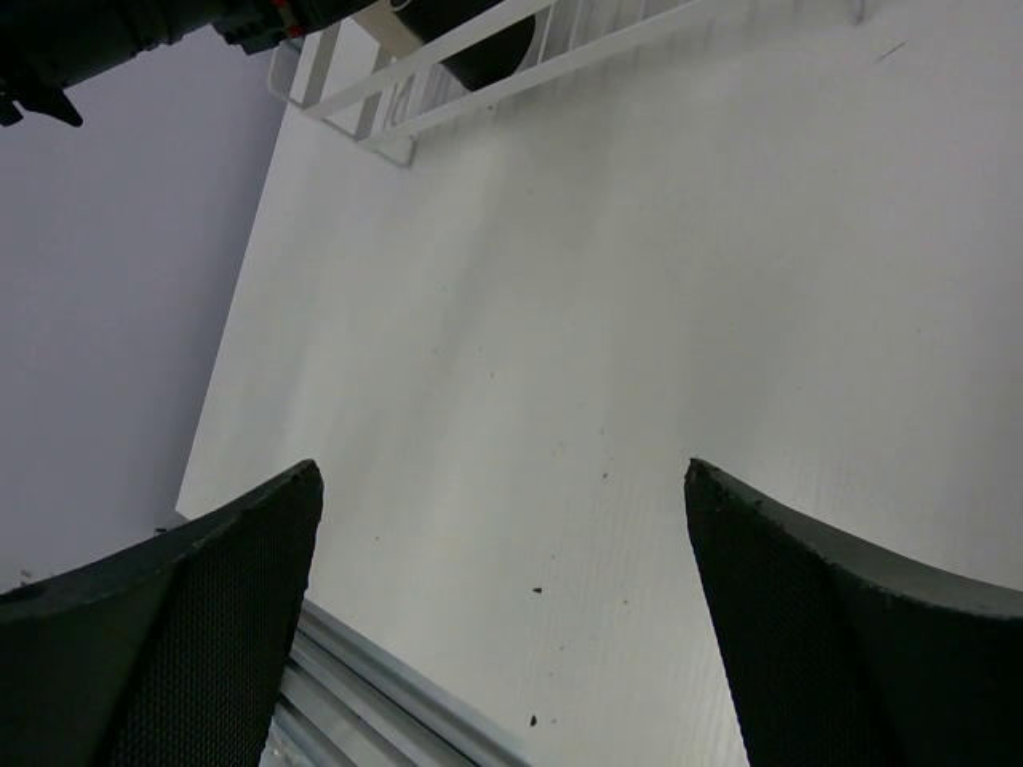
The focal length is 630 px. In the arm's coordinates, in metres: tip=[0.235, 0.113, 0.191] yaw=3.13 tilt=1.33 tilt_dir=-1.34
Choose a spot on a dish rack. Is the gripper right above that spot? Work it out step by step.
Dish rack: at (368, 80)
Going straight down, the gripper lands at: (789, 537)
Error right in the image ~ -0.207 m
Error up in the image ~ 0.333 m
Image right, in the arm's axes = (cos(yaw), sin(yaw)) = (cos(3.13), sin(3.13)) = (-1.000, 0.012)
Image up, in the arm's axes = (-sin(yaw), cos(yaw)) = (-0.012, -1.000)
Move = error right * image right + error up * image up = -0.207 * (-1.000, 0.012) + 0.333 * (-0.012, -1.000) = (0.203, -0.335) m
Target = tip + move = (0.235, 0.113) + (0.203, -0.335) = (0.438, -0.222) m
Distance to move = sqrt(0.203**2 + (-0.335)**2) = 0.392 m
Lined up (within 0.02 m)? 0.392 >= 0.02, so no
